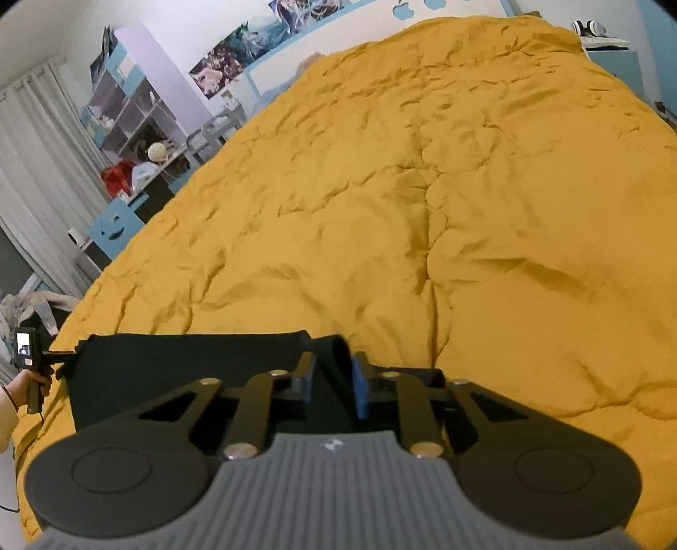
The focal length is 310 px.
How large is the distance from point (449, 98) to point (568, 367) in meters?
0.573

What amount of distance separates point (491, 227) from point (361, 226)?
13.2 cm

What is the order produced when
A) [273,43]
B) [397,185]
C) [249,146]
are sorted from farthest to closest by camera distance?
[273,43] → [249,146] → [397,185]

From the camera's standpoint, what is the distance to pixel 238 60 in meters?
1.497

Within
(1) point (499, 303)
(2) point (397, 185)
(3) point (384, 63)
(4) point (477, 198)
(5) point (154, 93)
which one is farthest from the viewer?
(5) point (154, 93)

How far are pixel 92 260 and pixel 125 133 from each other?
109.6 cm

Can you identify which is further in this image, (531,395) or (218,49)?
(218,49)

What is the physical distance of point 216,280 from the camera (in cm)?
43.7

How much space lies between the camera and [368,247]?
0.927 ft

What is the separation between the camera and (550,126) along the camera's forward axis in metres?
0.298

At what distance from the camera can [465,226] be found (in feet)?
0.797

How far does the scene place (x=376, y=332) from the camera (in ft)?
0.688

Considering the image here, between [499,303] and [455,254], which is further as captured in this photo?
[455,254]

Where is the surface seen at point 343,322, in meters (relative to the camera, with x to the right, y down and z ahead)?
(0.006, 0.028, 0.232)

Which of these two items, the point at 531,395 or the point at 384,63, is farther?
the point at 384,63

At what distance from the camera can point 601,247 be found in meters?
0.148

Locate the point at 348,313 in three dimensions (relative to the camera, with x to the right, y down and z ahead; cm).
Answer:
(1.0, 2.2, 23.6)

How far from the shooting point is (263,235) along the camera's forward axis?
17.85 inches

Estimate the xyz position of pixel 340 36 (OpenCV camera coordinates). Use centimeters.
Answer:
(2.7, -122.9, 122.9)

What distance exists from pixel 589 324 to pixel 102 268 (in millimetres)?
2583

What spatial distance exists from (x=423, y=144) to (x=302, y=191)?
21.2 cm

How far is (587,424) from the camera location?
9.7cm

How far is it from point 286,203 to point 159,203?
2.047 m
